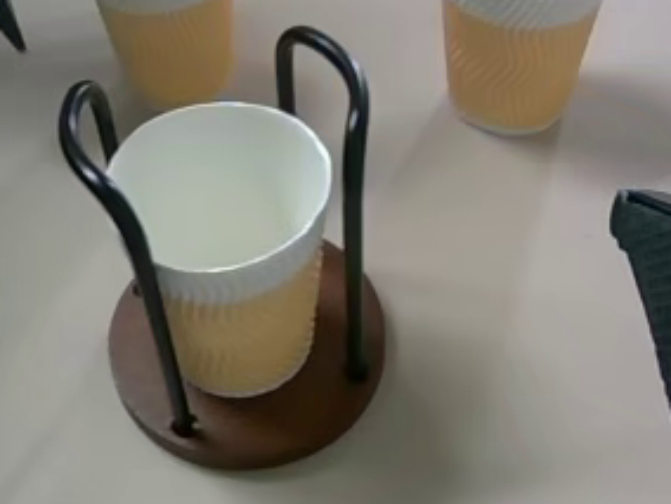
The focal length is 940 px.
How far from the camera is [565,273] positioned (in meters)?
0.382

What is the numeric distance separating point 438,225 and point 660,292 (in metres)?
0.294

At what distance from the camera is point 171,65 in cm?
42.2

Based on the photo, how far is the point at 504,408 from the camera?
0.346 meters

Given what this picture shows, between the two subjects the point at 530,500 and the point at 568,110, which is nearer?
the point at 530,500

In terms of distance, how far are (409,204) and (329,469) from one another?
12.3cm

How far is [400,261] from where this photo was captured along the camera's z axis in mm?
385

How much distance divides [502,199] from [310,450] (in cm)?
13.9

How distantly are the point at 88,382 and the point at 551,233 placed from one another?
0.630ft

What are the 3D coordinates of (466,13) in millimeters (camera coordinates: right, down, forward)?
(54, -98, 387)

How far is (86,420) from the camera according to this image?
0.342m

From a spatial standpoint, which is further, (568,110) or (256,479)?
(568,110)

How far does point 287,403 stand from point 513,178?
0.145 m

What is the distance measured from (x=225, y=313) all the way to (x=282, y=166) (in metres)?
0.052

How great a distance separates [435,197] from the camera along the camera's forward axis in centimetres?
40.7

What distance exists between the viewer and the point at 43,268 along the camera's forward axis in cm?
38.4

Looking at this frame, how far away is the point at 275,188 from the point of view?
0.316m

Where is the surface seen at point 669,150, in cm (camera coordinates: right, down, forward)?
(14.2, -4.5, 42.3)

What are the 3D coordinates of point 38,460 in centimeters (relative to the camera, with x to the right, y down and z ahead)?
(-10.5, 7.4, 33.2)

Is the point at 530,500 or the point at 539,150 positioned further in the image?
the point at 539,150

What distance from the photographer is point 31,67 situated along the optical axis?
1.527 feet
